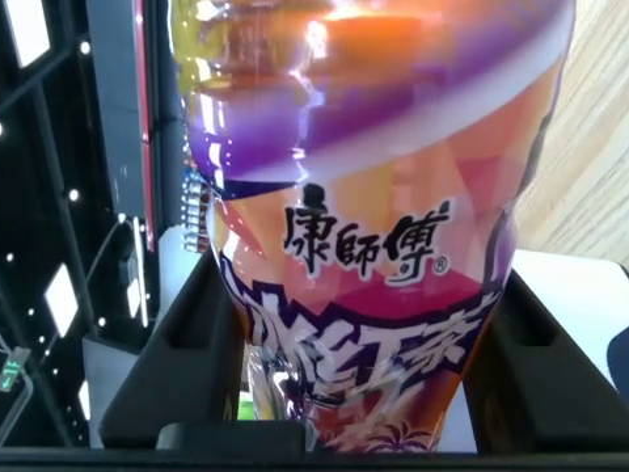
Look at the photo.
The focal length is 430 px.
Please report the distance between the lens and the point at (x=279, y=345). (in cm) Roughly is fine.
About 8 centimetres from the camera.
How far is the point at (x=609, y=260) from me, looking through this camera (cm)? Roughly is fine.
It's 18 centimetres away.
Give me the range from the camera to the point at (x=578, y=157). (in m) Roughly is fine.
The point at (x=578, y=157) sits about 0.21 metres away.
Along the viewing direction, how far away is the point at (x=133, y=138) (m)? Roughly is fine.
Somewhere near 2.41 metres.
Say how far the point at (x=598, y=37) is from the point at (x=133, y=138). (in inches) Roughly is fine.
It comes to 100 inches.
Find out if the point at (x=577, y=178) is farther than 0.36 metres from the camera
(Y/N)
N
